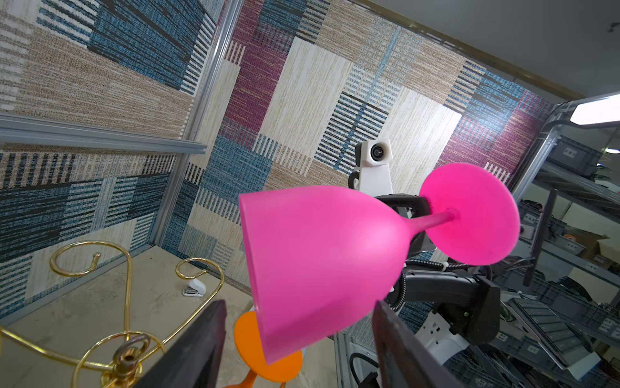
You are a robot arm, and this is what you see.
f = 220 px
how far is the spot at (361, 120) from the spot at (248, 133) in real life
37.3 centimetres
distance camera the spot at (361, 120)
68.9 centimetres
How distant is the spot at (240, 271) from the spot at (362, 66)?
77.8 centimetres
